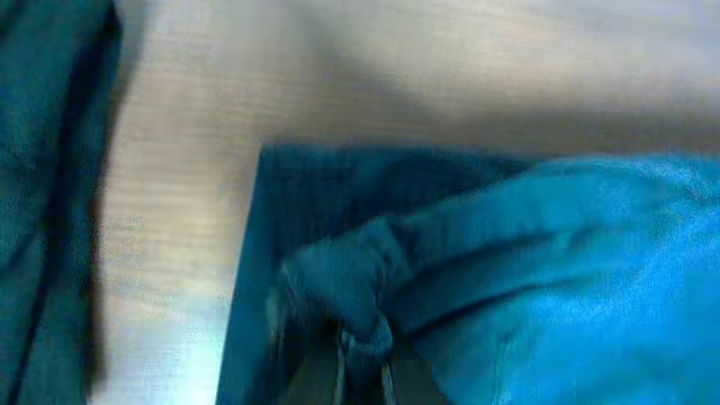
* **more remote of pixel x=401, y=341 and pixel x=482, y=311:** pixel x=482, y=311
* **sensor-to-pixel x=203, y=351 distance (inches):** 8
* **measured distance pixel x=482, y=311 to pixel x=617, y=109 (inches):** 8
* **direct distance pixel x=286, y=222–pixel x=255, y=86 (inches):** 3
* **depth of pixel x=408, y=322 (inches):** 7
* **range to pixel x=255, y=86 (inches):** 9
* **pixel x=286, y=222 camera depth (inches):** 8
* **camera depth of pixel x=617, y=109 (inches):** 11
